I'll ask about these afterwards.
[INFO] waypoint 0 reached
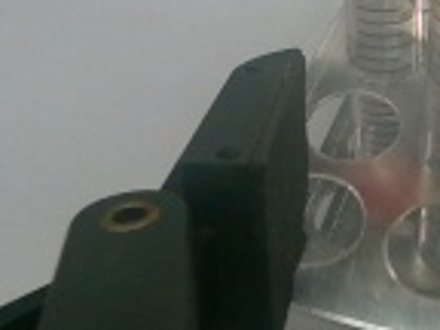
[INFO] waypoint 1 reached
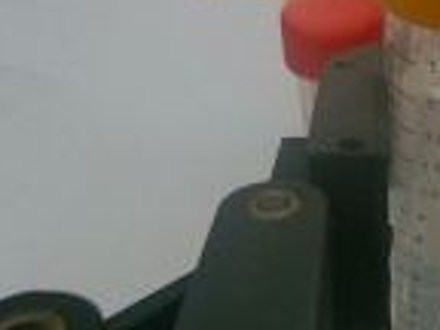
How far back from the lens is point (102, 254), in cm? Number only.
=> 27.0
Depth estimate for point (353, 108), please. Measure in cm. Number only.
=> 8.1
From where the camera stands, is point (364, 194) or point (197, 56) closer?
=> point (364, 194)
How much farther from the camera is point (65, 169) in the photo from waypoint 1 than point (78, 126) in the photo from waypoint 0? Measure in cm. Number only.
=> 5.9
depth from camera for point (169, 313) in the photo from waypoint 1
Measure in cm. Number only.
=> 7.5
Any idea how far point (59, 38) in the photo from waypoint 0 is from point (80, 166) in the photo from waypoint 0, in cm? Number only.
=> 6.9
